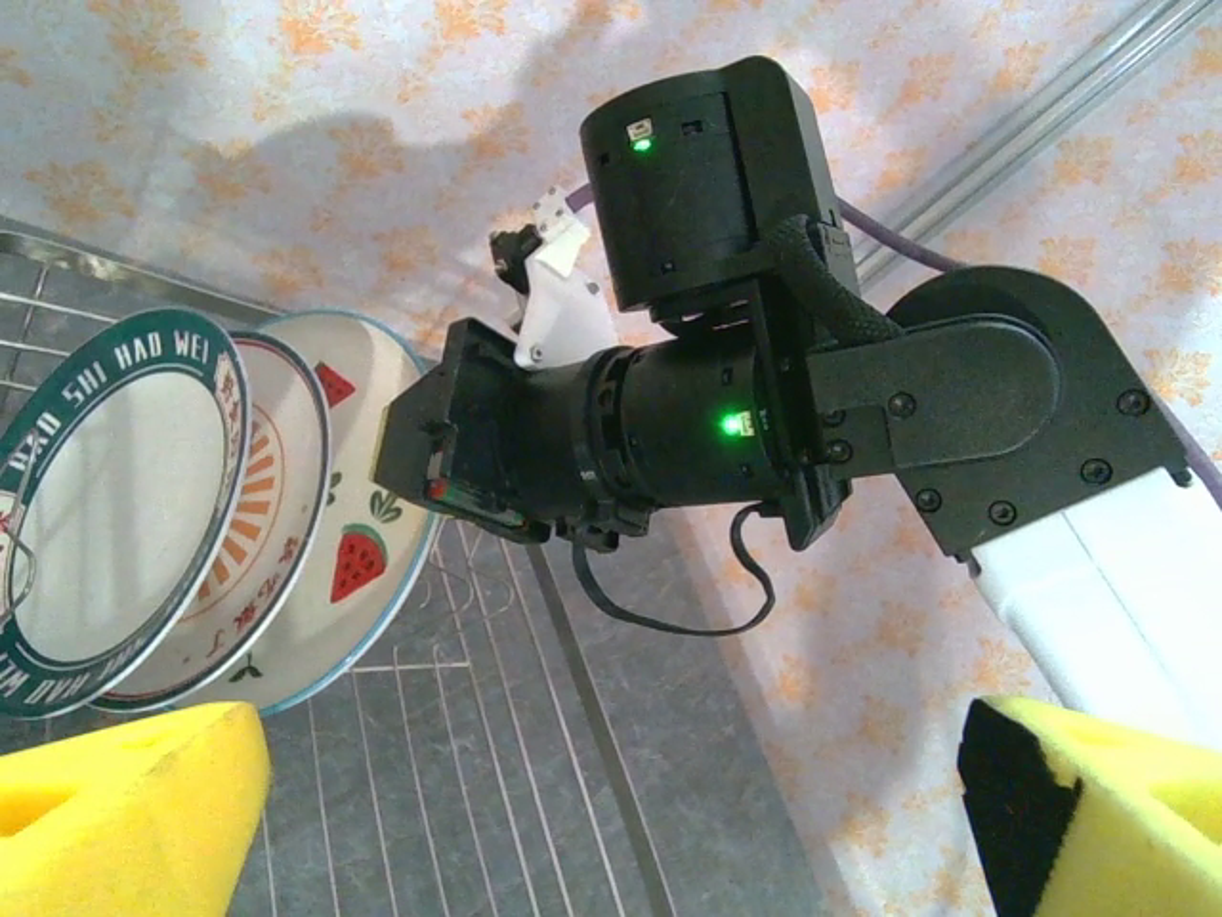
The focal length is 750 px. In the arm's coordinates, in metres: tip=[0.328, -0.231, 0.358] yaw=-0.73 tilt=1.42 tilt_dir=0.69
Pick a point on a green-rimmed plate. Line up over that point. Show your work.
Green-rimmed plate: pixel (125, 453)
Where the gripper would land: below the image
Offset right in the image ≈ -0.079 m
Offset up in the image ≈ 0.215 m
Image right, in the arm's axes = (cos(yaw), sin(yaw)) = (cos(-0.73), sin(-0.73)) = (0.745, -0.667)
Image up, in the arm's axes = (-sin(yaw), cos(yaw)) = (0.667, 0.745)
Move = offset right * image right + offset up * image up = -0.079 * (0.745, -0.667) + 0.215 * (0.667, 0.745) = (0.085, 0.213) m
Goal = tip + move = (0.328, -0.231) + (0.085, 0.213) = (0.413, -0.018) m
Length of the move = sqrt(0.085^2 + 0.213^2) = 0.229 m
Lined up before the move (within 0.02 m)? 0.229 >= 0.02, so no
